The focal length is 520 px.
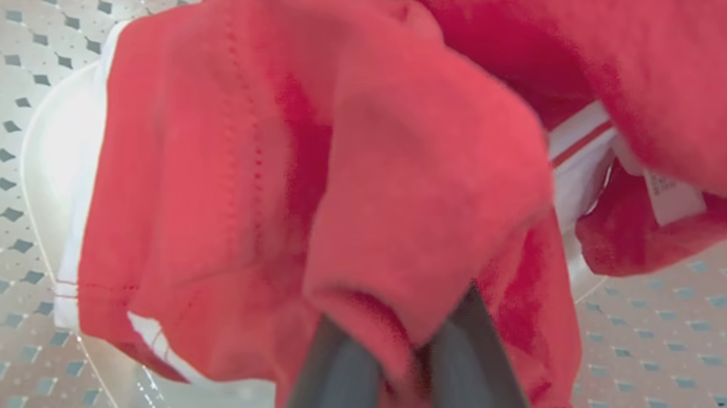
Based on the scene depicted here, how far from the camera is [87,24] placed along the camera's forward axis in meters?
0.192

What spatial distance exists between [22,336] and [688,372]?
0.737 feet

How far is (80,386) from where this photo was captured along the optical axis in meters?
0.197

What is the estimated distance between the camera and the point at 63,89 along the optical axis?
0.212 m

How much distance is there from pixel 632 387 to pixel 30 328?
210 millimetres

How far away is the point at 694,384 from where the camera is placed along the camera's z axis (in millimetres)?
158

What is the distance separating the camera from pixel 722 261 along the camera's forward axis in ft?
0.601

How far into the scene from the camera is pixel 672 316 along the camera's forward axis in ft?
0.613

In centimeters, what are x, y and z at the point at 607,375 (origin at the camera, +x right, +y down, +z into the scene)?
(9.0, 6.4, 18.3)

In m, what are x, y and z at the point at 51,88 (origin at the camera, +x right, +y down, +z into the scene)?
(-0.120, -0.045, 0.208)

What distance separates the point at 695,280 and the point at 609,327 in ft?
0.126

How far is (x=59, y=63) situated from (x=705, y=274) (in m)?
0.259

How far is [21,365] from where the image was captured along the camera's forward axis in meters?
0.179

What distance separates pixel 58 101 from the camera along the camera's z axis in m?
0.214

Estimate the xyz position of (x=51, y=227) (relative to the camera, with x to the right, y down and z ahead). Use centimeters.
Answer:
(-12.3, 0.9, 21.5)

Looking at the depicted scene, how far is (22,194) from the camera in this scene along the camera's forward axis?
8.28 inches
